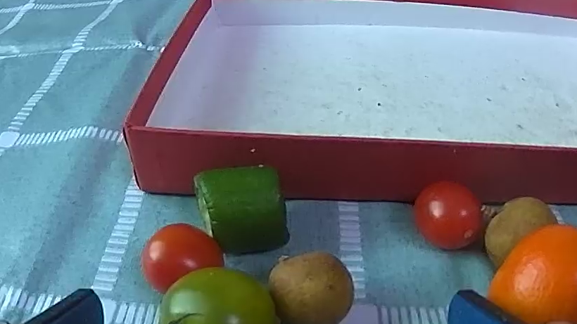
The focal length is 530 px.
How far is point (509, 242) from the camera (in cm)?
16.7
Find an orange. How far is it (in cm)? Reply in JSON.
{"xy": [555, 275], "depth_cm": 13.1}
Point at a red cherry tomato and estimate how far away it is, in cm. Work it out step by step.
Pixel: (176, 249)
Edges: (142, 269), (211, 237)
Span in the image = √((211 - 142)² + (269 - 237)²) = 76 px
Physical span ≈ 2.6 cm
Depth = focal length · physical span / span in the image = 530 · 2.6 / 76 = 18.1 cm
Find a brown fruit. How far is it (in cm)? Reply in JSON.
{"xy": [312, 287], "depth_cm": 15.3}
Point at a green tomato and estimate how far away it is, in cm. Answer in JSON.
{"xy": [219, 322], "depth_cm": 13.8}
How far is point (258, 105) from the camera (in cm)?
27.2
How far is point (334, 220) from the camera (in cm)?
20.5
